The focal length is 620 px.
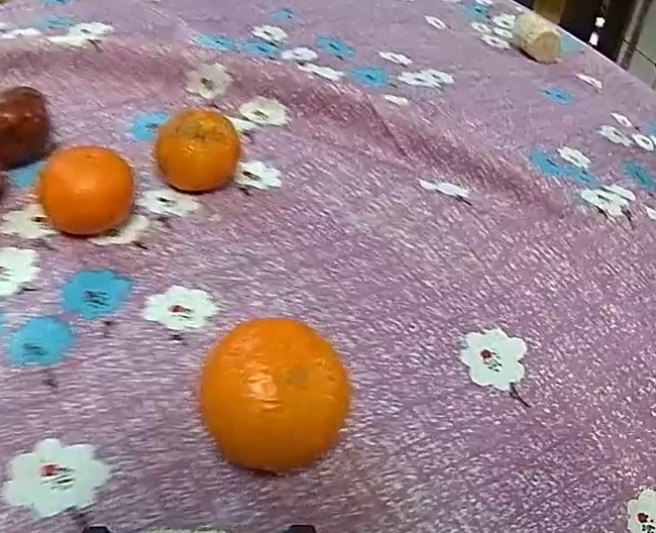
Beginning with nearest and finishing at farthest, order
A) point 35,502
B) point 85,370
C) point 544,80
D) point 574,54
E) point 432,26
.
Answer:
point 35,502 → point 85,370 → point 544,80 → point 432,26 → point 574,54

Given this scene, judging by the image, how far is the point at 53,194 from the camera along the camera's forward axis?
0.188 metres

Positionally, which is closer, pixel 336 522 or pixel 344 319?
pixel 336 522

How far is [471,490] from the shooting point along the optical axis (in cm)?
15.5

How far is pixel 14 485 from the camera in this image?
0.419ft

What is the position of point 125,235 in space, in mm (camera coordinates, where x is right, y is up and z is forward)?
(-68, 12, 204)

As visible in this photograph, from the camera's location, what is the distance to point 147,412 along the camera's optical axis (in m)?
0.152

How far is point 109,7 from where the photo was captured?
38.1 centimetres

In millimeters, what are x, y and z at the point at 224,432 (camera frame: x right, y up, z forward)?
(-23, -37, 134)

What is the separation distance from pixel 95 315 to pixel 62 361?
20 mm

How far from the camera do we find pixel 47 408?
146 mm

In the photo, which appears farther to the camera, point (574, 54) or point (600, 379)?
point (574, 54)

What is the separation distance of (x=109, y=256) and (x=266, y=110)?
120 millimetres

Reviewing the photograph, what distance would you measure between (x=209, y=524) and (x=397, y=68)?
0.301 m

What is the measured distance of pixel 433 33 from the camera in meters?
0.438

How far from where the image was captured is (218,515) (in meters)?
0.135

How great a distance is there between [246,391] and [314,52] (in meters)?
0.271

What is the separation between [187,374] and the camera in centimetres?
16.4

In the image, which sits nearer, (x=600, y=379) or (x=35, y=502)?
(x=35, y=502)

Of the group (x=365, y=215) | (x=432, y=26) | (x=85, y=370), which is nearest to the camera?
(x=85, y=370)

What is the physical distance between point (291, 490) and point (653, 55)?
248.8 cm

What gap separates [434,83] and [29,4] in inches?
10.95

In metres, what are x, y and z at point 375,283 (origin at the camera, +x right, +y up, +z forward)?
(0.016, -0.005, 0.210)
